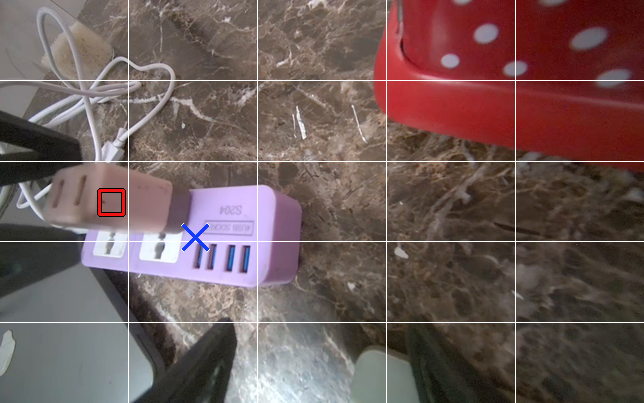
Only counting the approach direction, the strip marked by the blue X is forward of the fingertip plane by 4 cm.
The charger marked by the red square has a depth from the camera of 10 cm.
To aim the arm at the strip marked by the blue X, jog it 7 cm to the left and 1 cm up.
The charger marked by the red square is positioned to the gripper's left.
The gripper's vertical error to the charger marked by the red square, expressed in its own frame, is 4 cm up.
